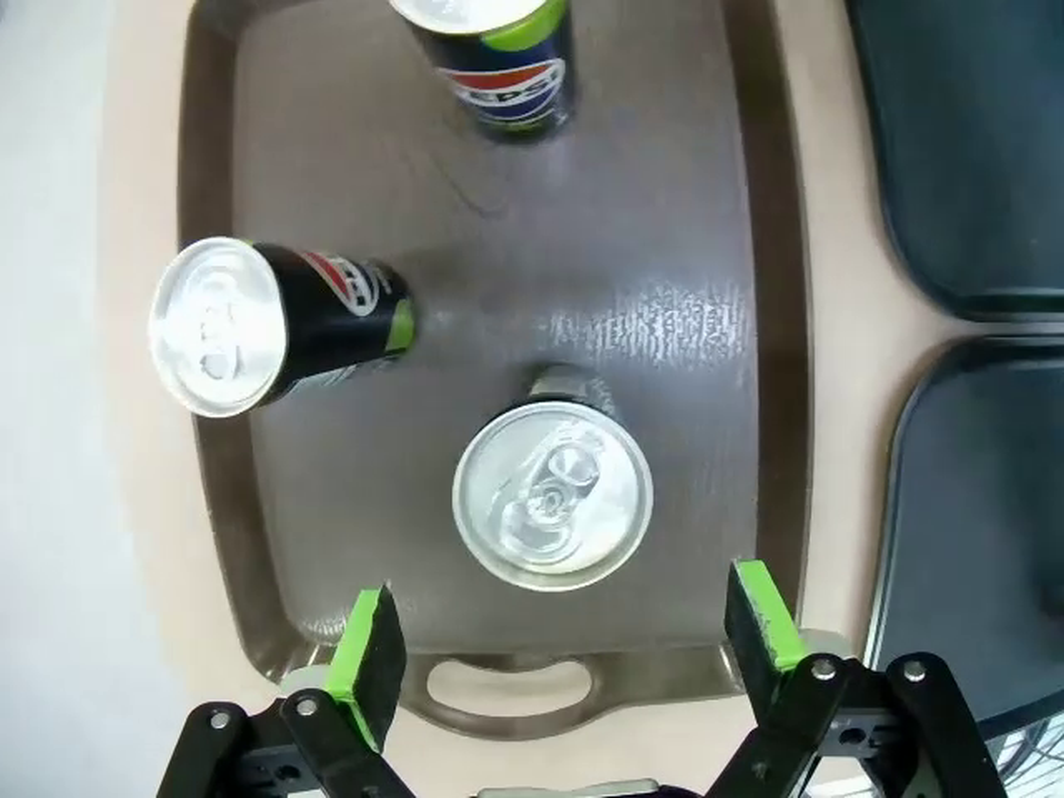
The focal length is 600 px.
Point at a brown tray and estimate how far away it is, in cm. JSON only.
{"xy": [699, 268], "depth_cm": 25.3}
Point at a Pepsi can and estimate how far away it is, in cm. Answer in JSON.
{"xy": [501, 57], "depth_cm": 15.1}
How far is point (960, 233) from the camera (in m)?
0.238
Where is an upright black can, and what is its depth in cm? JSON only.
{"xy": [552, 492], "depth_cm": 15.2}
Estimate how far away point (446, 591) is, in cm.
29.5
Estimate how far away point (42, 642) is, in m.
0.346
